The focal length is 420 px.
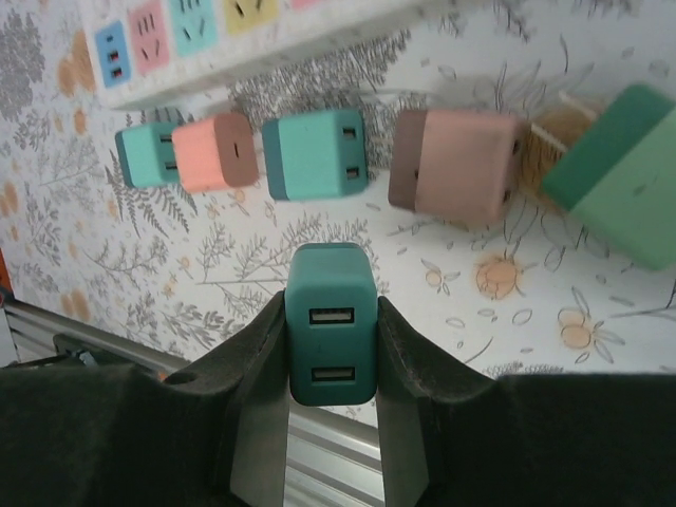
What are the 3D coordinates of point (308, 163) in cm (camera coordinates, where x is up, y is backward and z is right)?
(4.1, -19.4, -1.5)

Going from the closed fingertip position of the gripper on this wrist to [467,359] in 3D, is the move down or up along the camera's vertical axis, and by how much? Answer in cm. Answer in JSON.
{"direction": "down", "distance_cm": 3.3}

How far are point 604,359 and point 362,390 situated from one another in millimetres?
107

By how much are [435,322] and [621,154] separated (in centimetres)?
11.0

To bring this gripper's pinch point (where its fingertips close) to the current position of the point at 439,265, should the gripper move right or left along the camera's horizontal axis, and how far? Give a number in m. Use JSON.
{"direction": "right", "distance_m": 0.049}

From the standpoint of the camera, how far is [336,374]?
0.12 m

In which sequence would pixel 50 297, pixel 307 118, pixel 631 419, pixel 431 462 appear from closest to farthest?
pixel 631 419 < pixel 431 462 < pixel 307 118 < pixel 50 297

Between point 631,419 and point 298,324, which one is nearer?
point 631,419

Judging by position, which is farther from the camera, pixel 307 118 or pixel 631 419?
pixel 307 118

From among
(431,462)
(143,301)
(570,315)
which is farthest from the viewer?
(143,301)

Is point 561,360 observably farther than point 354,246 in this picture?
Yes

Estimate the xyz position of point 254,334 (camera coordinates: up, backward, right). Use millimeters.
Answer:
(-21, -104, -22)

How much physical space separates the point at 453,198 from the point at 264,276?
0.15m

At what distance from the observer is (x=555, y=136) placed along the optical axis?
155mm

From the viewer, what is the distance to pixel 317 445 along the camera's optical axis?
28.2 centimetres

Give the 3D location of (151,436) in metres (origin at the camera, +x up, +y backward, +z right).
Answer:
(-0.021, -0.046, -0.021)

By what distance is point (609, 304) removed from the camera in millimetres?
158

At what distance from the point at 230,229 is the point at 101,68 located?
135 millimetres

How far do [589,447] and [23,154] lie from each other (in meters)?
0.58

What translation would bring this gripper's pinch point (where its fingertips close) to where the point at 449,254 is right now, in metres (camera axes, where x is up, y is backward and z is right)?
(0.018, -0.043, 0.052)

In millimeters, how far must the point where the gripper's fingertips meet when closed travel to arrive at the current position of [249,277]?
143

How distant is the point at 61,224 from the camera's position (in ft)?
1.46

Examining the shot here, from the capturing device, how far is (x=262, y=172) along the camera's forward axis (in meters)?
0.25

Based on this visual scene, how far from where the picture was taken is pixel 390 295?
21.7 centimetres

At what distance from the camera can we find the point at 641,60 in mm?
136

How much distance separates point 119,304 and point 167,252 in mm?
118

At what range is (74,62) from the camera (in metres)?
0.35
